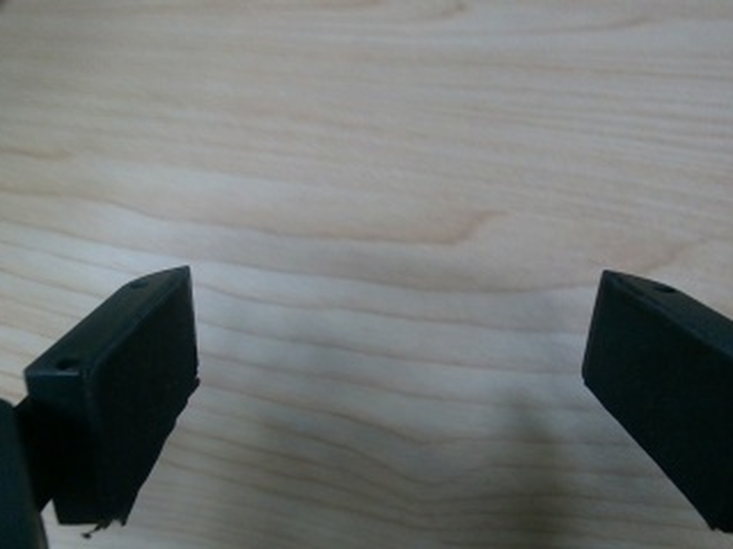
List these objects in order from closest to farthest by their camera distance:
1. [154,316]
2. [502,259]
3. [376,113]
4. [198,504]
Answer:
1. [154,316]
2. [198,504]
3. [502,259]
4. [376,113]

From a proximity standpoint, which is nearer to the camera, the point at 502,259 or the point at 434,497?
the point at 434,497

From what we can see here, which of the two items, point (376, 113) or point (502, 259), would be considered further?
point (376, 113)

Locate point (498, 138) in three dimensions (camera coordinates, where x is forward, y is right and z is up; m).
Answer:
(0.157, 0.041, 0.043)

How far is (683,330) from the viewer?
7.4 centimetres

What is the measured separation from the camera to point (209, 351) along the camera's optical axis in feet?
0.403

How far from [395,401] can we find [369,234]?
0.155ft

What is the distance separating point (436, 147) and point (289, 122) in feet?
0.159

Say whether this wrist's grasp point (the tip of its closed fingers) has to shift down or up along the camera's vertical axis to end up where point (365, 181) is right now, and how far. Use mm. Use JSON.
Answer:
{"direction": "up", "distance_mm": 34}

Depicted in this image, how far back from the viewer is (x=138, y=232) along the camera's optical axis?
0.463 feet

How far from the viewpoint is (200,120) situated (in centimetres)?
16.3

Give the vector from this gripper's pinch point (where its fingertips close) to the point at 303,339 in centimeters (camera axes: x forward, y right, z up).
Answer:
(1.2, -1.9, -1.0)

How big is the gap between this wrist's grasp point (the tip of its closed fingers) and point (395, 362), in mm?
18

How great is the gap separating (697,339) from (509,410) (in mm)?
51

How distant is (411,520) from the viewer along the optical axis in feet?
0.342

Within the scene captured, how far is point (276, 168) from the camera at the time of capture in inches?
5.99

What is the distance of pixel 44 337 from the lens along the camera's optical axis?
12.5 cm

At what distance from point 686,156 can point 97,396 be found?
0.166m

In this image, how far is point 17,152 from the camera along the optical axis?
15.7cm

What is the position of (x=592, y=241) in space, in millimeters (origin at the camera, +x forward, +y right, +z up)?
(138, 61, 9)

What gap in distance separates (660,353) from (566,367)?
0.144 ft

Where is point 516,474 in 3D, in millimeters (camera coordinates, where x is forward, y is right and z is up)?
(109, 32, -43)

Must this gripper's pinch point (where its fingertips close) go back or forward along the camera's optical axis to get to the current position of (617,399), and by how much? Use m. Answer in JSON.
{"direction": "back", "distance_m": 0.025}

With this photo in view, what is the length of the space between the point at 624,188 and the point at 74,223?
0.529ft

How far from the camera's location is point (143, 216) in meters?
0.144

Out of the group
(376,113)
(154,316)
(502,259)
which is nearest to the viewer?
(154,316)

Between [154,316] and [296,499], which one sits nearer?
[154,316]
